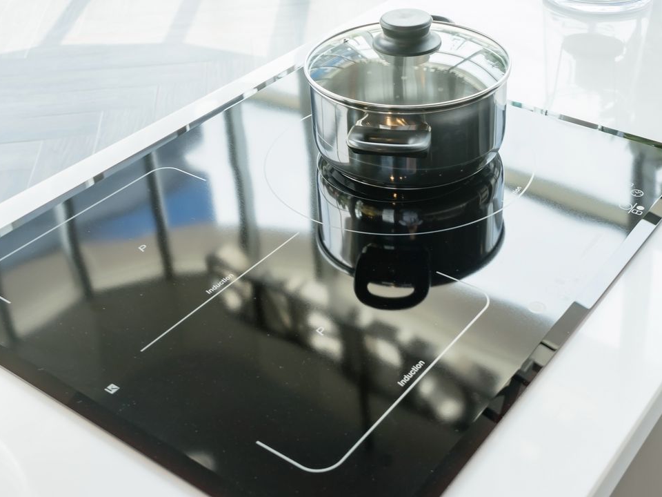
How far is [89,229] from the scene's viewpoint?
0.81m

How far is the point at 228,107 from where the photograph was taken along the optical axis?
3.39 ft

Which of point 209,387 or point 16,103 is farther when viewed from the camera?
point 16,103

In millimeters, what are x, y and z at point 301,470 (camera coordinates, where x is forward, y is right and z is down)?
(537, -20, 150)

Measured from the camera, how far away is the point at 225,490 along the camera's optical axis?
0.53 m

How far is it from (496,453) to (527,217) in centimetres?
30

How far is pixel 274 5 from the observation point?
143 inches

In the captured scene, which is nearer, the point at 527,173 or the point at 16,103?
the point at 527,173

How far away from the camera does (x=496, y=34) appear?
3.82 ft

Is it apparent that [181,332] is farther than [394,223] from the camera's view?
No

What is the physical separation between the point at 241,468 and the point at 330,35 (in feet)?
1.81

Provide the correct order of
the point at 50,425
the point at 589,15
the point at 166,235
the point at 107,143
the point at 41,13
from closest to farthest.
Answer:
1. the point at 50,425
2. the point at 166,235
3. the point at 589,15
4. the point at 107,143
5. the point at 41,13

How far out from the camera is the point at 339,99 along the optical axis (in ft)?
2.49

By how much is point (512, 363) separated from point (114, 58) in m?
2.95

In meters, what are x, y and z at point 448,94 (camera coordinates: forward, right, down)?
(0.84, 0.12, -0.16)

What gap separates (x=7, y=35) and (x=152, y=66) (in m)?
0.77

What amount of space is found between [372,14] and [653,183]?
596 mm

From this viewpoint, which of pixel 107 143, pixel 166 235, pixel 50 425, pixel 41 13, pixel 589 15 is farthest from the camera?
pixel 41 13

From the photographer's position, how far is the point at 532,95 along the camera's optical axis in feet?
3.29

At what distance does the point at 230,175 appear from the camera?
89cm

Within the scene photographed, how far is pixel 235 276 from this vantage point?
72 cm

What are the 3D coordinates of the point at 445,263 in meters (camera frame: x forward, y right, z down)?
(0.73, 0.10, 0.01)

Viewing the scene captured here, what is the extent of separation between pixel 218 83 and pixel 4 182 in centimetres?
88
